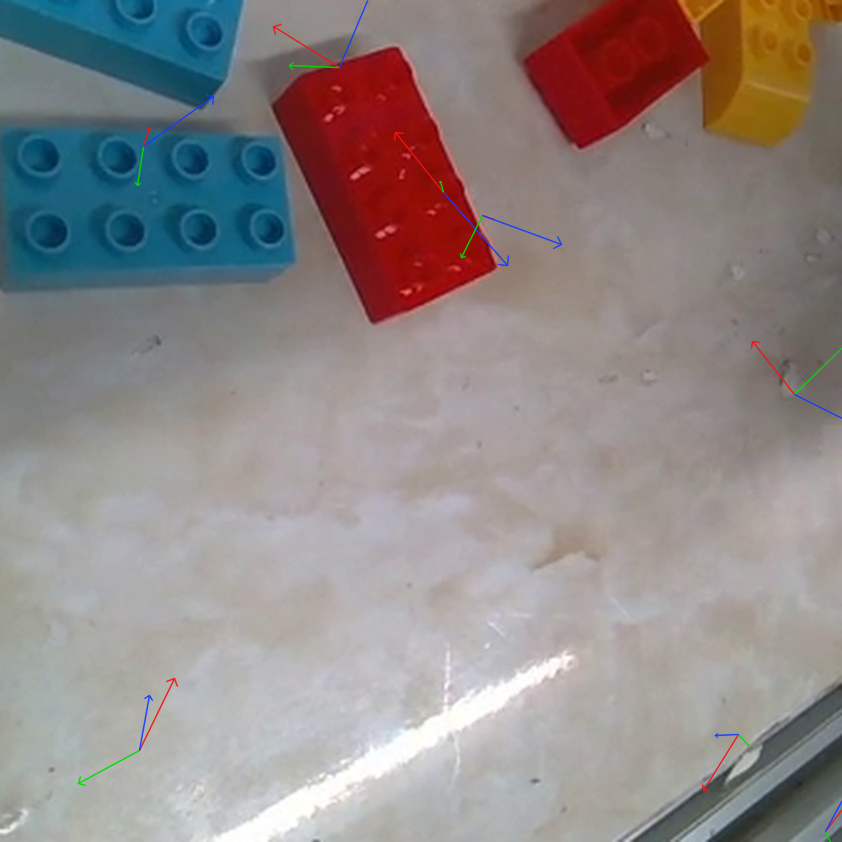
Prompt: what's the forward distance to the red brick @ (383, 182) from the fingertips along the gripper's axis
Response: 0.175 meters

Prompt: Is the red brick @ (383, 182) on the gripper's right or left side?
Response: left

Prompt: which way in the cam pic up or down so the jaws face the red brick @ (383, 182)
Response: up

